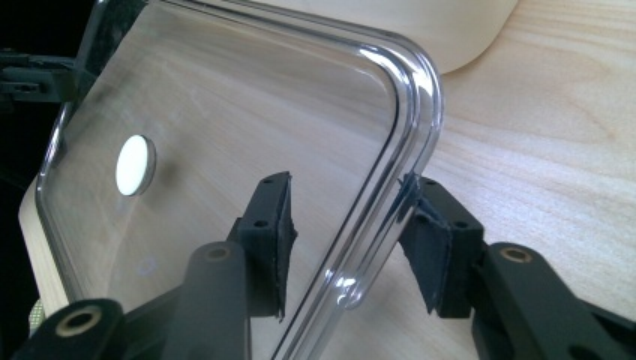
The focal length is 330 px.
> Calculate the distance from the spot at (x=162, y=45) to the spot at (x=615, y=182). I need it in mm. Digits only.
298
> The spot at (x=147, y=221) is how far from the spot at (x=84, y=255), in mm? Digits only.
67
> How far would I have to move to get from the spot at (x=321, y=309) to the spot at (x=170, y=134) in a straight line, in mm? Digits only.
160
> Guess how far the spot at (x=147, y=221) is from the lens. I need it in mm. Digits only.
201
> The spot at (x=162, y=45) or the spot at (x=170, y=134): which one is nearer the camera?
spot at (x=170, y=134)
> How far does the camera sit from the spot at (x=84, y=255), in mm? Digits only.
225
> Depth estimate for the spot at (x=615, y=182), please. I need it in mm. Digits only.
94
